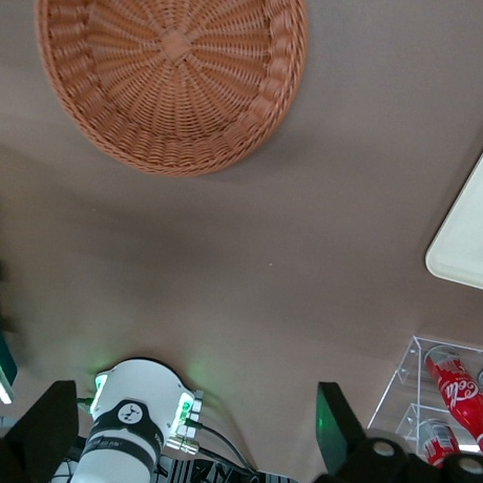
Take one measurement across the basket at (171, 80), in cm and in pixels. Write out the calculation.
Real size ≈ 28.0 cm
Edges: (54, 88), (297, 88)
Size in pixels = 297 − 54 = 243 px
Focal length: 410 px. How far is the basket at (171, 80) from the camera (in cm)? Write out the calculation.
Distance = focal length × real size / size in pixels = 410 × 28.0 / 243 = 47.2 cm
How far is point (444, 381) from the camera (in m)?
0.603
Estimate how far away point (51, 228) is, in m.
0.628
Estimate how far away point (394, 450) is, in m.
0.102
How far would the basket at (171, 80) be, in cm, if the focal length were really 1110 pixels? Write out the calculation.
Distance = focal length × real size / size in pixels = 1110 × 28.0 / 243 = 127.9 cm
